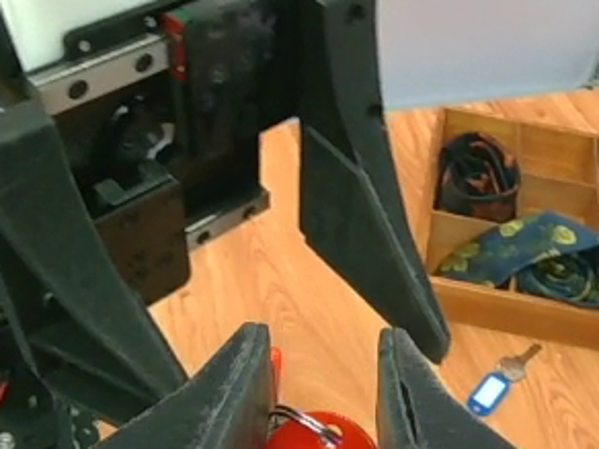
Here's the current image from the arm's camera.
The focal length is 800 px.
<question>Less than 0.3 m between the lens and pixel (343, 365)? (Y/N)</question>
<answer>N</answer>
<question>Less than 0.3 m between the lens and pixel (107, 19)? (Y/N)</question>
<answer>Y</answer>
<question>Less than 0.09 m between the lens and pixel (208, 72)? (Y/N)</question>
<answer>N</answer>
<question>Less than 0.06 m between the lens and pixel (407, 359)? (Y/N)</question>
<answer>N</answer>
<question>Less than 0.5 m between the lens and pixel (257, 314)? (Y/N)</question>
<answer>N</answer>
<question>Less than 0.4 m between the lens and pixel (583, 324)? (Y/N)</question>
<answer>N</answer>
